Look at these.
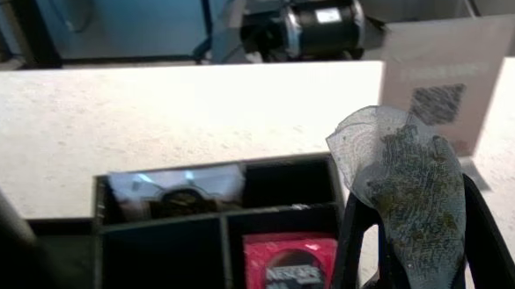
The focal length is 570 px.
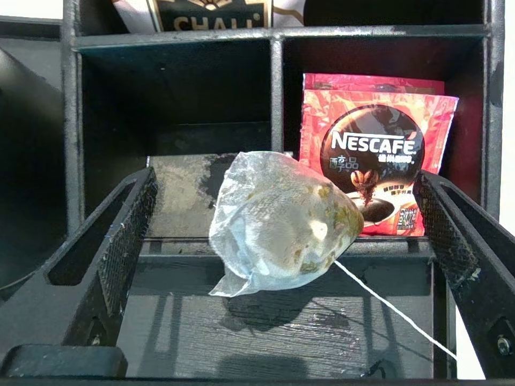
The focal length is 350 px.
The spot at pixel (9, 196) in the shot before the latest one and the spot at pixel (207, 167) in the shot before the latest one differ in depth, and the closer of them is the spot at pixel (207, 167) in the shot before the latest one.
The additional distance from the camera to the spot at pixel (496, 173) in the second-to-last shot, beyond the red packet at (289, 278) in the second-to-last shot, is 11.2 cm.
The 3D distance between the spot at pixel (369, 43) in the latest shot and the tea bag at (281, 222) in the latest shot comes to 8.2 cm.
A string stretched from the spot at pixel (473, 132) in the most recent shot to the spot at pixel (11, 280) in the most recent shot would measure 23.6 cm.
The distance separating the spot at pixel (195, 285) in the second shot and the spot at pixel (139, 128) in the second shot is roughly 9.0 cm.
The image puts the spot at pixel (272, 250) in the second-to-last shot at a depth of 40.5 cm.
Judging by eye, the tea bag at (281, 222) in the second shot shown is 10.5 cm from the camera.
